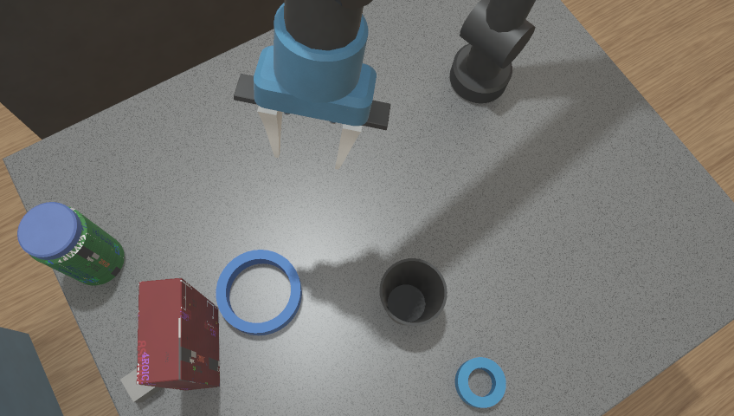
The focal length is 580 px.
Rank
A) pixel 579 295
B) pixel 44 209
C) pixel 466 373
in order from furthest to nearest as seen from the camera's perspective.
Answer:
1. pixel 579 295
2. pixel 466 373
3. pixel 44 209

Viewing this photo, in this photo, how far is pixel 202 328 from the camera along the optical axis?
0.60m

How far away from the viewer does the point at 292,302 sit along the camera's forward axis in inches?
26.51

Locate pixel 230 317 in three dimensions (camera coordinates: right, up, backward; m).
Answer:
(-0.157, -0.126, -0.665)

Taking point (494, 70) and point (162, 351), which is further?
point (494, 70)

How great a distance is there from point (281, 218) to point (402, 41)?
0.31 meters

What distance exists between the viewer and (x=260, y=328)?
2.173 feet

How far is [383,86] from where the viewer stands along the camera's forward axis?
2.627 ft

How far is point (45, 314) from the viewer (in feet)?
4.26

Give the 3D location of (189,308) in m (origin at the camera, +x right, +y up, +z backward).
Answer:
(-0.171, -0.097, -0.552)

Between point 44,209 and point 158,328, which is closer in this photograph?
point 158,328

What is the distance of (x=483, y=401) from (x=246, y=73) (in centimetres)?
52.5

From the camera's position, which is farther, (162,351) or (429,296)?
(429,296)

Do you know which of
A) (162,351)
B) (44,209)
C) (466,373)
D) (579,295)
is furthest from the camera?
(579,295)

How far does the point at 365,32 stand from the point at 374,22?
1.628ft

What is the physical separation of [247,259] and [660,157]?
1.852 feet

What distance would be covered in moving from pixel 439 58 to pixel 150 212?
0.45 meters

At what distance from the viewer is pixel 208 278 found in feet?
2.31

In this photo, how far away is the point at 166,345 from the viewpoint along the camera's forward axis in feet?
1.68

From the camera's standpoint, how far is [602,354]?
0.69 metres

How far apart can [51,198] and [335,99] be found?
51.5 centimetres

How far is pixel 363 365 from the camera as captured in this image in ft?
2.22

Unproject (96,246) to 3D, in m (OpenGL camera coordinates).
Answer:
(-0.293, -0.042, -0.623)
